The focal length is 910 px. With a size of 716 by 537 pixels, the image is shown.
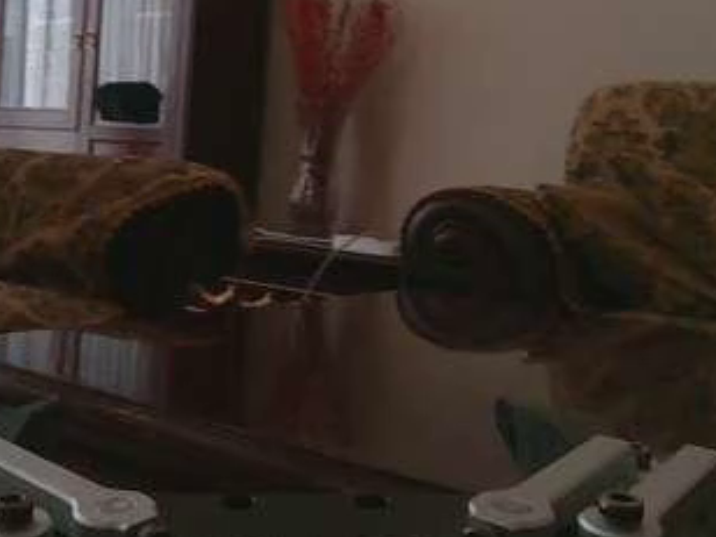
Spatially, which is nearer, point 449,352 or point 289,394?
point 289,394

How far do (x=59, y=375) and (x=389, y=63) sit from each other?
7.696 feet

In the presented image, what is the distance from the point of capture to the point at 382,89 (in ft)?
9.325

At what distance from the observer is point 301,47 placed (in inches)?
106.34

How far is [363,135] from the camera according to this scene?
288.1 cm

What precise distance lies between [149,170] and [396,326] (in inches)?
26.17

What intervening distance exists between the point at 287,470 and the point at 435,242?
4.323ft

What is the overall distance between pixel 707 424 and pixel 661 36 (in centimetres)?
198.7

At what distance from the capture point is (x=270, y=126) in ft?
10.036

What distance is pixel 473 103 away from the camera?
2703mm

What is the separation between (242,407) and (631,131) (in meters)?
1.810

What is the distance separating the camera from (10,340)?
0.699 m

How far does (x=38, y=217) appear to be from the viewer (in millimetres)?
1529

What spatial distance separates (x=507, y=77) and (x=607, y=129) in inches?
19.69

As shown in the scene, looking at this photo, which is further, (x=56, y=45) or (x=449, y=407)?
(x=56, y=45)

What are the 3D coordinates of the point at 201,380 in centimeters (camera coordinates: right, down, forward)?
(-11.3, 7.9, 64.6)

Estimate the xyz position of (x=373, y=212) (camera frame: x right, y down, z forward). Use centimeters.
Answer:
(4.1, -17.7, 287.5)

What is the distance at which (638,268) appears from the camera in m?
1.705

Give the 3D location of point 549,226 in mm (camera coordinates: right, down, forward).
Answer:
(351, -80, 1752)

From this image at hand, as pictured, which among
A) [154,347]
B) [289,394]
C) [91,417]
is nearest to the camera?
[91,417]

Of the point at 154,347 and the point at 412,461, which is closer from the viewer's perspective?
the point at 412,461

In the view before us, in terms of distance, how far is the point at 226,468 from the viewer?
0.516m

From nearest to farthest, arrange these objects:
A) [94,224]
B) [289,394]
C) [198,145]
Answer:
[289,394], [94,224], [198,145]
